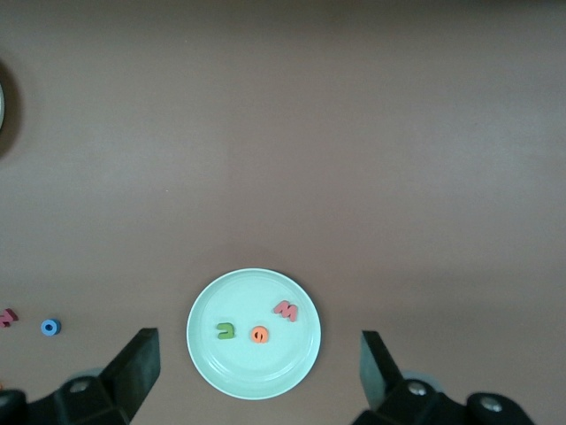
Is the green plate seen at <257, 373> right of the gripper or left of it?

left

